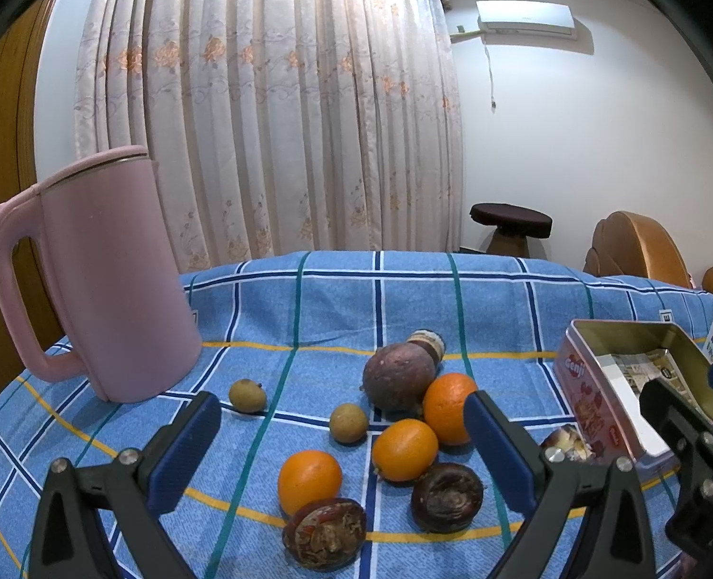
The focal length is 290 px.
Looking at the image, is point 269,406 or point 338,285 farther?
point 338,285

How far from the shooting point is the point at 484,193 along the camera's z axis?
2219 mm

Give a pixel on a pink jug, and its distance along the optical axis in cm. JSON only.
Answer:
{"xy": [111, 289], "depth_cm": 16.5}

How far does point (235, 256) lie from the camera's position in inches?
35.23

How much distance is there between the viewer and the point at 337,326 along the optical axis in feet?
0.89

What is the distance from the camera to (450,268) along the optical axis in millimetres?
280

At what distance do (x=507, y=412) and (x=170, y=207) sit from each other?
0.90m

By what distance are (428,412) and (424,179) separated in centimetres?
190.8

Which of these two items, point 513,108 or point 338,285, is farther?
point 513,108

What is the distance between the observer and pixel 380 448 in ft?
0.47

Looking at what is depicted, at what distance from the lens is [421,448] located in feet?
0.46

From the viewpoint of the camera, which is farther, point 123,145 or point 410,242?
point 410,242

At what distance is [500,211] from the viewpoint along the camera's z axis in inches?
69.09

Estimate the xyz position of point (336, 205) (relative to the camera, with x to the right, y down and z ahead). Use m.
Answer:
(-0.085, -0.377, 1.263)

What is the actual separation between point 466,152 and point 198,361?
2.52 meters

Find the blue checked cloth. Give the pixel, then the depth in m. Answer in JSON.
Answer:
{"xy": [301, 309], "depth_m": 0.279}

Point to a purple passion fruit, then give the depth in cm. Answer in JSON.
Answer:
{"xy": [398, 377], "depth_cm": 17.4}

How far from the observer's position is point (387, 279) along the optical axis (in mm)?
280

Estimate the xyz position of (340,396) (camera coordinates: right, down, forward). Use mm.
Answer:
(-12, 81, 210)

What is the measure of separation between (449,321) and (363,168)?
1.21 meters
